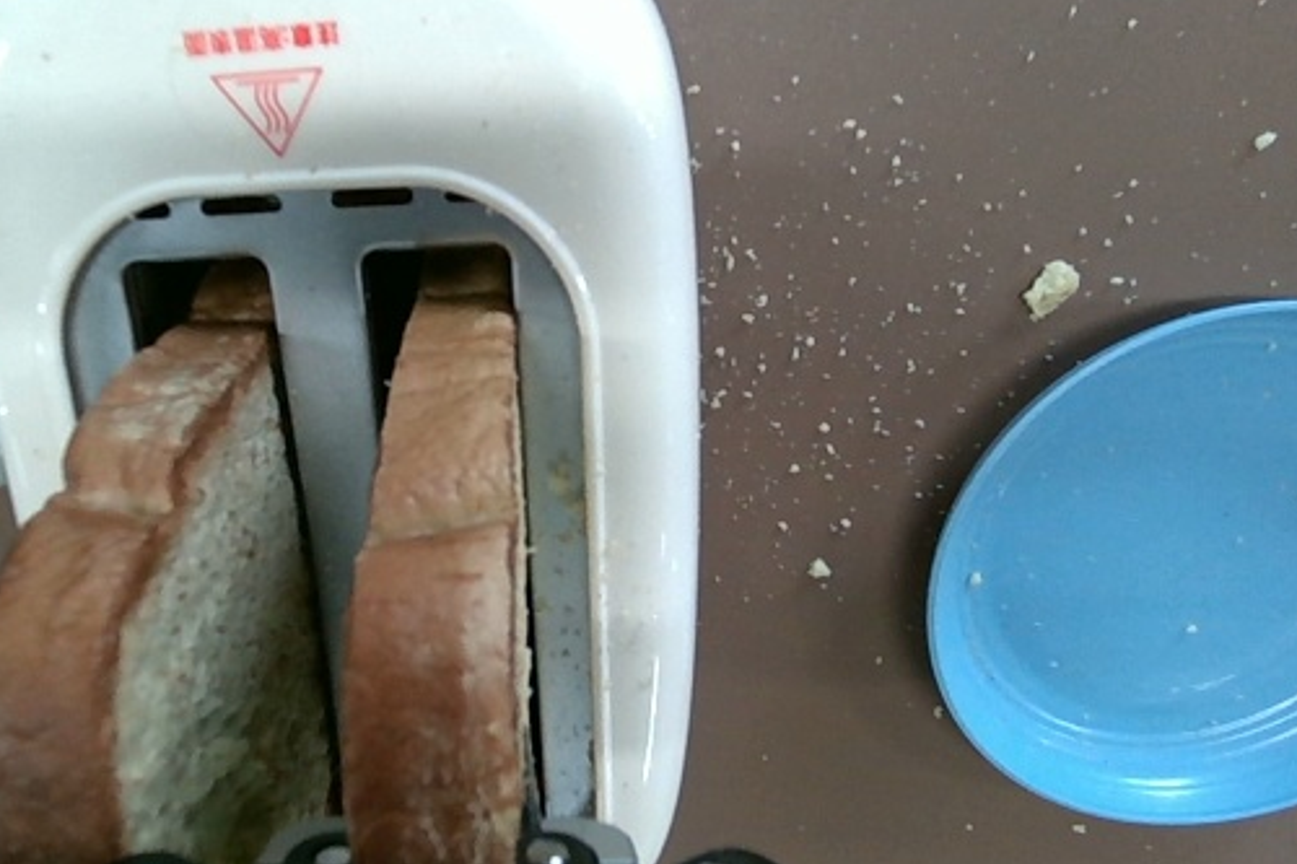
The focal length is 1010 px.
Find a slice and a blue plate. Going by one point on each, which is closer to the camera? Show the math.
Slice: at (439, 608), depth ≈ 11.1 cm
Blue plate: at (1142, 566), depth ≈ 35.2 cm
Depths: 11.1 < 35.2
Answer: slice
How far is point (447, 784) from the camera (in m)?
0.108
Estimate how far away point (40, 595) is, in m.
0.117
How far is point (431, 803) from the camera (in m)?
0.108
